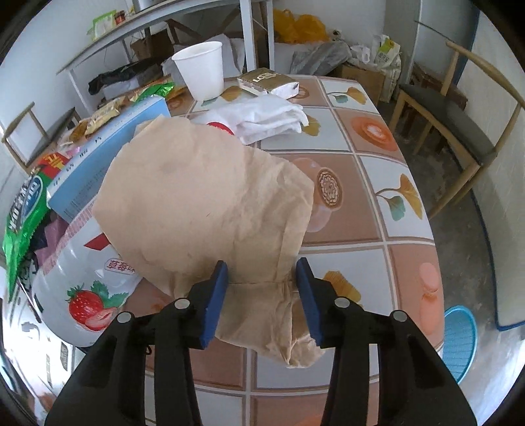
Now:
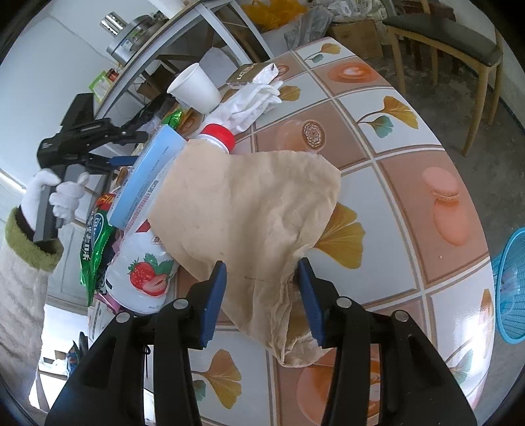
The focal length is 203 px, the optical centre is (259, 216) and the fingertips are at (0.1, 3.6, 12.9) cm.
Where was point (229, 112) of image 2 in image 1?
[242, 118]
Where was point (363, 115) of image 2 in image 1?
[382, 188]
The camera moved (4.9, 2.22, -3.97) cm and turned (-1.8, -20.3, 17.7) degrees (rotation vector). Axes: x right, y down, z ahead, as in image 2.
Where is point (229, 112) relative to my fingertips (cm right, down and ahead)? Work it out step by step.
Match in image 1: (242, 118)
Lens distortion: significant, but it mostly cancels in the depth
Without the rotation = (242, 118) rotated by (1.8, 20.3, -17.7) degrees = (283, 108)
Parallax in x = 283 - 229 = 54 px
Pixels from centre = 283 - 259 = 24 px
Depth = (focal length · move right - pixels from centre · move ahead) / parallax = (203 · 4.9 - 24 · (-3.97)) / 54 = (994.7 - (-95.28)) / 54 = 1089.98 / 54 = 20.2 cm
Right of the camera ≈ -3.3 cm
Down from the camera ≈ -11.6 cm
Offset = (right, down, depth) - fingertips = (-3.3, -11.6, 20.2) - (0.1, 3.6, 12.9) = (-3.4, -15.2, 7.3) cm
Between the fingers? no
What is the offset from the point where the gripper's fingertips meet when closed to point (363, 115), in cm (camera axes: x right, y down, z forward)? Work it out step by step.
Match in image 1: (382, 188)
Lens distortion: significant, but it mostly cancels in the depth
Without the rotation = (382, 188) rotated by (1.8, 20.3, -17.7) degrees = (491, 107)
Parallax in x = 491 - 363 = 128 px
Pixels from centre = 491 - 259 = 232 px
Depth = (focal length · move right - pixels from centre · move ahead) / parallax = (203 · 4.9 - 232 · (-3.97)) / 128 = (994.7 - (-921.04)) / 128 = 1915.74 / 128 = 15.0 cm
Right of the camera ≈ 9.4 cm
Down from the camera ≈ -9.2 cm
Offset = (right, down, depth) - fingertips = (9.4, -9.2, 15.0) - (0.1, 3.6, 12.9) = (9.3, -12.8, 2.1) cm
Between the fingers? no
